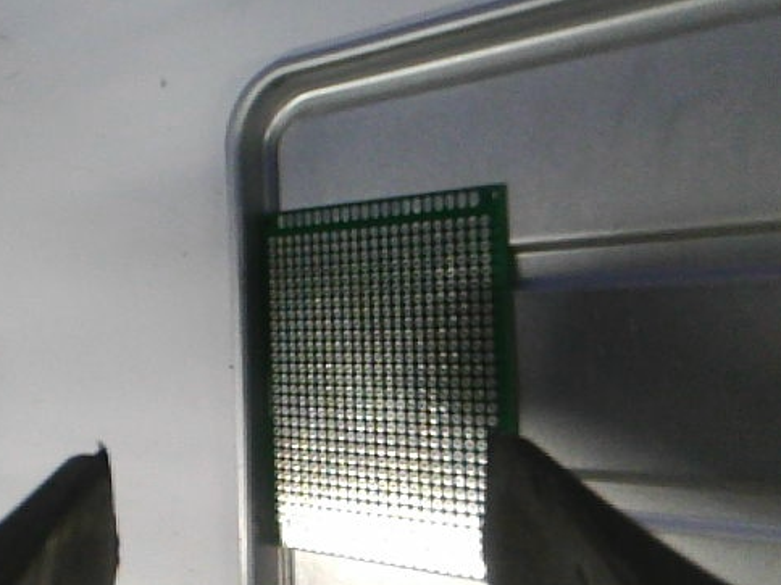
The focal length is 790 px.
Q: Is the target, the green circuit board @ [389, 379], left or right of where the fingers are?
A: Right for the green circuit board @ [389, 379].
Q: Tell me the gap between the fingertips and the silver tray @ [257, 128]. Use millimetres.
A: 103 millimetres from the fingertips.
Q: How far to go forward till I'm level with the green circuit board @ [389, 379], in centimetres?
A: Approx. 5.7 centimetres.
